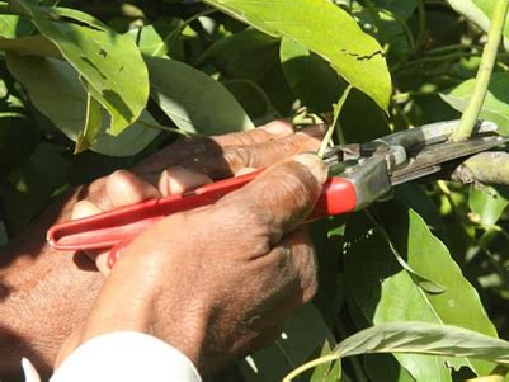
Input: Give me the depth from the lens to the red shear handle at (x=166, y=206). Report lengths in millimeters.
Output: around 914 mm
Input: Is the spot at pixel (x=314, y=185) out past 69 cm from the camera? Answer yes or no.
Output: yes
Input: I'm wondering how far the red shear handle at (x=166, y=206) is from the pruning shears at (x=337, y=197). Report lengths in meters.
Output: around 0.074 m
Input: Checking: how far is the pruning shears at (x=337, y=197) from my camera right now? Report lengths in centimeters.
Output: around 91.7 cm
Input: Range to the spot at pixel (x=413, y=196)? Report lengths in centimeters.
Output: around 104.3 cm
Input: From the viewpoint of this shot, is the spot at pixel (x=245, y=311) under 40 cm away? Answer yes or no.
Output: no
